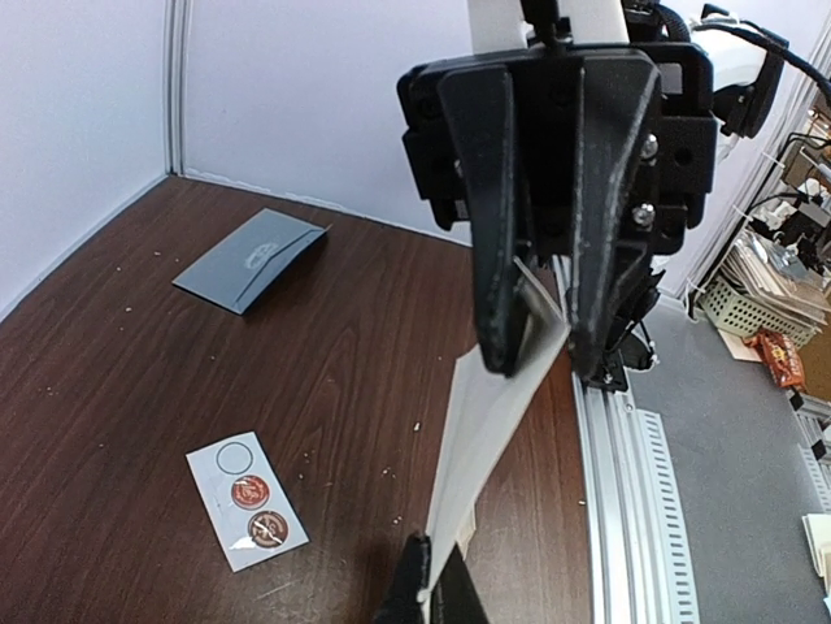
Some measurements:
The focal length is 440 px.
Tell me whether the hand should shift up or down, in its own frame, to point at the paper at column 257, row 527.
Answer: down
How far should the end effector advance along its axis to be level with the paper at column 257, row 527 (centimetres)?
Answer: 14.9
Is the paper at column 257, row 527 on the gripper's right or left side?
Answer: left
